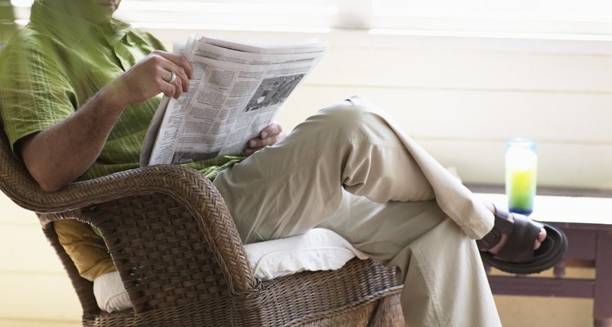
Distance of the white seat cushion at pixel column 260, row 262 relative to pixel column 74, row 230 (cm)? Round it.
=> 42
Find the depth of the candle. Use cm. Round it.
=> 273
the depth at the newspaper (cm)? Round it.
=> 214
